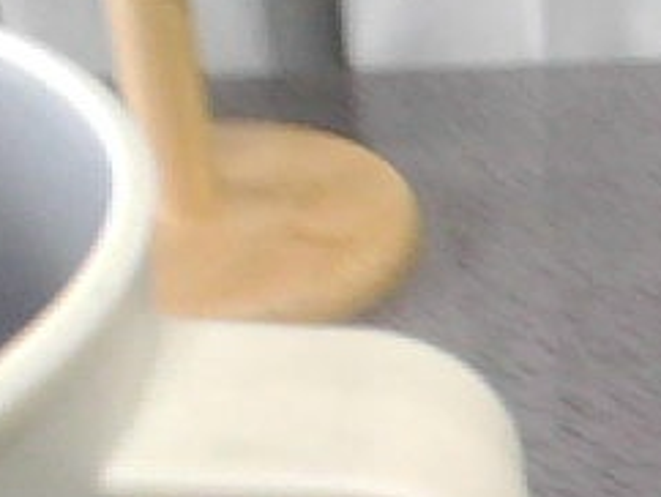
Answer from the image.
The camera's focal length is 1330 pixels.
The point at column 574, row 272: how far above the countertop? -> 0 millimetres
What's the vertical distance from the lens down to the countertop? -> 166 millimetres
